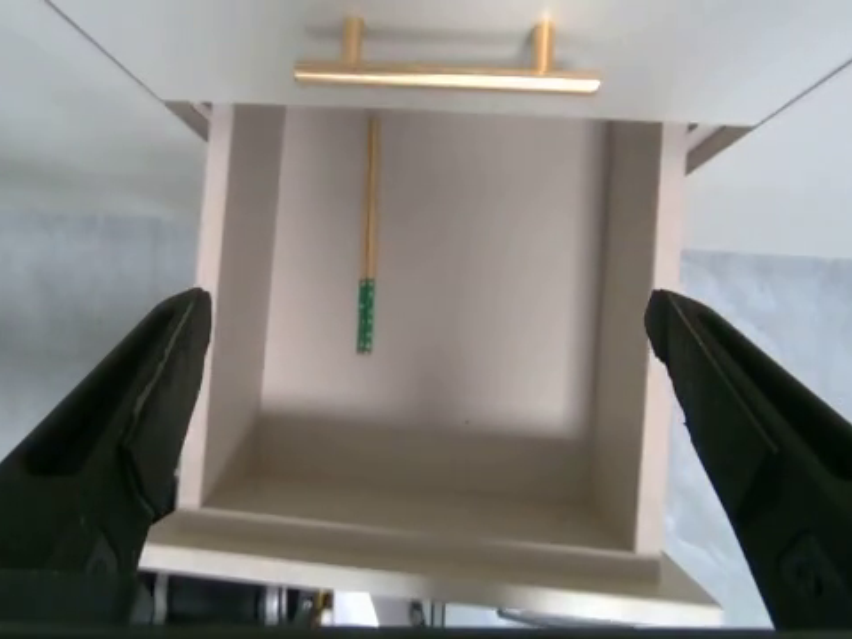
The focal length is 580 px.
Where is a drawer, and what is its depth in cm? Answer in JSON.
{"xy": [702, 61], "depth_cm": 27.9}
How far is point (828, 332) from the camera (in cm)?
87.2
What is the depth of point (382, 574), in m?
0.392
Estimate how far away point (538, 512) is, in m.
0.514
